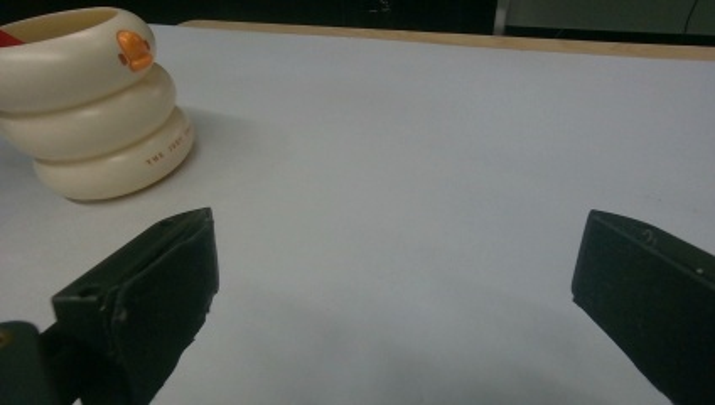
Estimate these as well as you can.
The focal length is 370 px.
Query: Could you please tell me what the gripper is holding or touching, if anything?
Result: Nothing, it appears empty.
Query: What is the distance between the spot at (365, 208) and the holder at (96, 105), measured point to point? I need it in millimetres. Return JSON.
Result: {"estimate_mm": 164}
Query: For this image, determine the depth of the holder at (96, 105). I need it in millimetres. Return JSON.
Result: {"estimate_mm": 207}
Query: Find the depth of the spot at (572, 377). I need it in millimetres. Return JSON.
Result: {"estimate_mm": 136}
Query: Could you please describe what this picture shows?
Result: A robot gripper's two dark jaws are open over a white tabletop, with a cream-coloured, ringed container bearing an orange beak-like detail at the upper left.
